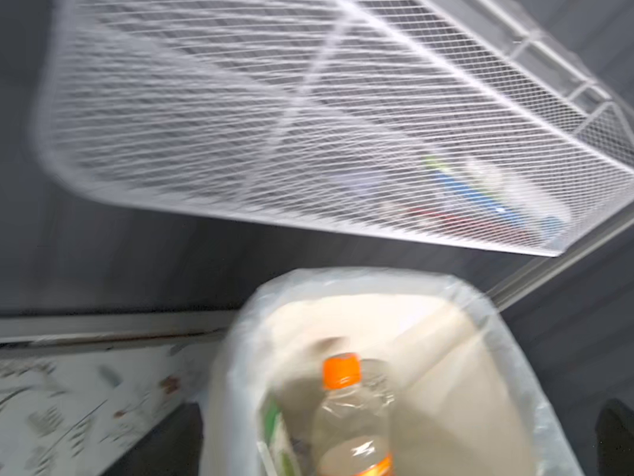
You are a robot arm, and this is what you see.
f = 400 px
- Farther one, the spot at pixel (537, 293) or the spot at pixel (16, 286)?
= spot at pixel (537, 293)
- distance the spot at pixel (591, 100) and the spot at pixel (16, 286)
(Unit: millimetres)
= 568
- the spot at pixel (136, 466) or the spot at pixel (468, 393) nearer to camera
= spot at pixel (136, 466)
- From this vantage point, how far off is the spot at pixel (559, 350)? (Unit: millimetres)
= 712
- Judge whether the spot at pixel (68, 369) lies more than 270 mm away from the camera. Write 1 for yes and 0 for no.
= 1
